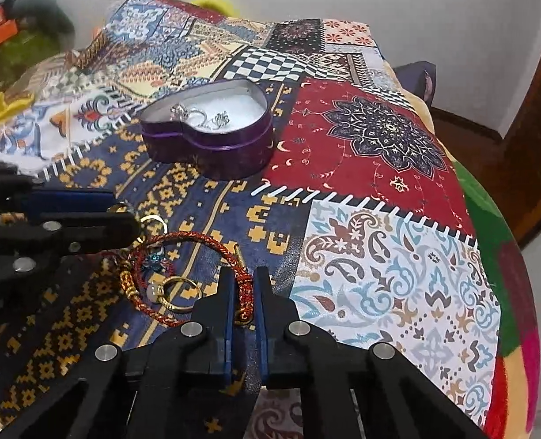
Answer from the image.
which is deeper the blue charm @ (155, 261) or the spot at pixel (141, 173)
the spot at pixel (141, 173)
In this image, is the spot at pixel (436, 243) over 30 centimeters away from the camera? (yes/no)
no
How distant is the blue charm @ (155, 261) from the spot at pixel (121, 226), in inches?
1.1 inches
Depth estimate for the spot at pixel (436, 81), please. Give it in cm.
126.5 centimeters
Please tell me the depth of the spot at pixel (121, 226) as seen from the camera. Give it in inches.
4.5 inches
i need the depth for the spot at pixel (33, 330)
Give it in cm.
8.7 centimeters
